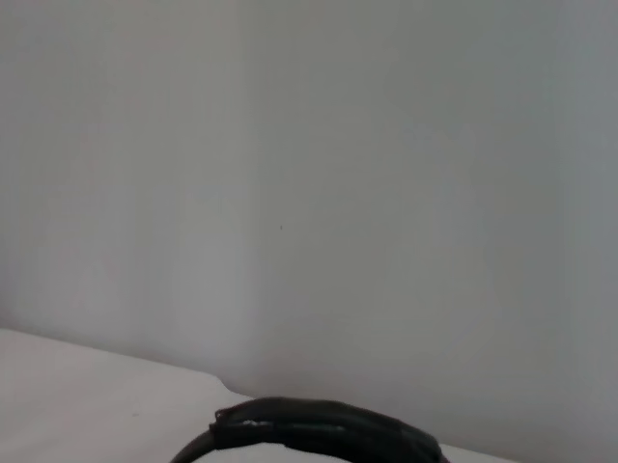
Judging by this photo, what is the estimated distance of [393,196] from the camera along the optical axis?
46.1cm

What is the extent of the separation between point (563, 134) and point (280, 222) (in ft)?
0.789

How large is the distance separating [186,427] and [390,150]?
27.2cm

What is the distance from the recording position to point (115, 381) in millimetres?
566

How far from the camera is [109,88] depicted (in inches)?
23.18

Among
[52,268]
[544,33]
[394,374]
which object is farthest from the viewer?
[52,268]

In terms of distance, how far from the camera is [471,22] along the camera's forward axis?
0.408 m

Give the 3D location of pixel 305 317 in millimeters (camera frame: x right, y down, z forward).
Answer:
(-9, 77, 526)

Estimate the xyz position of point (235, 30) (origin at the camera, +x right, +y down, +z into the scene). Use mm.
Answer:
(-69, -173, 502)

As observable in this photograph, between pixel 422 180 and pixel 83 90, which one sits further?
pixel 83 90

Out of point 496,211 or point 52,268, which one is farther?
point 52,268

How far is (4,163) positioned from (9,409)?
12.30 inches

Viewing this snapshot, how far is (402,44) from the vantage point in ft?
1.423

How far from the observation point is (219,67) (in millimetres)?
518

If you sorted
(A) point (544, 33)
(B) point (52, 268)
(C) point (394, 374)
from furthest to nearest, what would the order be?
1. (B) point (52, 268)
2. (C) point (394, 374)
3. (A) point (544, 33)

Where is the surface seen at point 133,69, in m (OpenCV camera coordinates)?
(-0.175, -0.157, 0.568)

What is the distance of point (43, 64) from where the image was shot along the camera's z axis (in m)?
0.628

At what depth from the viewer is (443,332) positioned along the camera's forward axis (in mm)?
463

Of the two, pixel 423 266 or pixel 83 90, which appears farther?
pixel 83 90

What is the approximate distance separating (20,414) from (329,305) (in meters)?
0.279

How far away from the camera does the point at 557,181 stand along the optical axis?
0.400 metres

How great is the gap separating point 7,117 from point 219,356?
1.222 ft

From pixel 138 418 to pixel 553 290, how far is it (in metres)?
0.342
